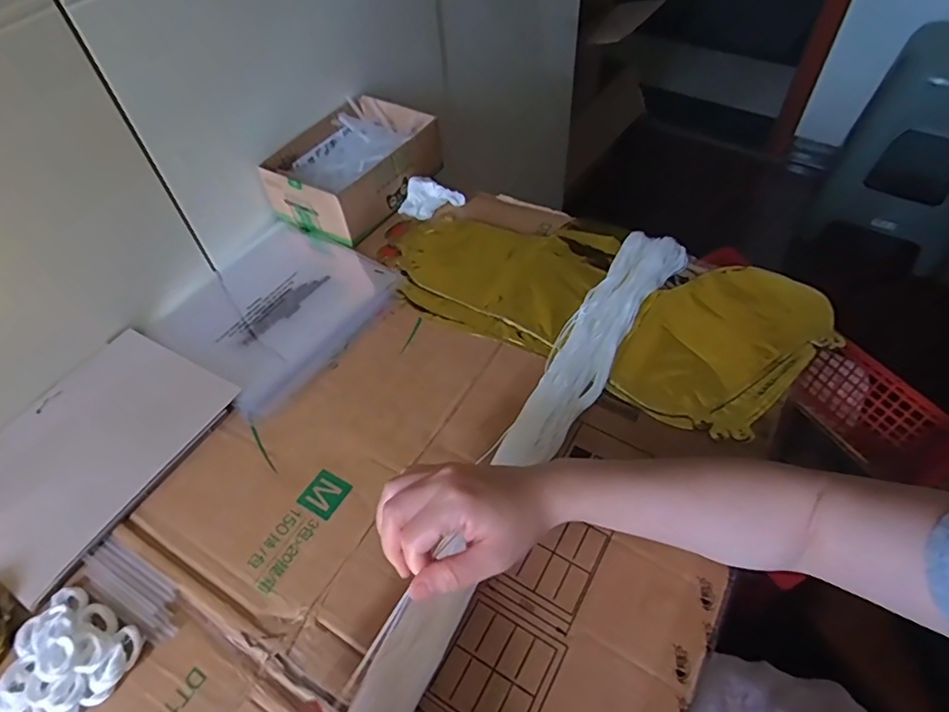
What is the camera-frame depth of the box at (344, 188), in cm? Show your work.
Opposite edges: (286, 221), (423, 112)
Real span across the line of sight ~ 20.9 cm
Apparent span = sqrt((423 - 286)**2 + (221 - 112)**2) = 175 px
Focal length ~ 560 px
Distance = focal length * real span / apparent span = 560 * 20.9 / 175 = 66.9 cm
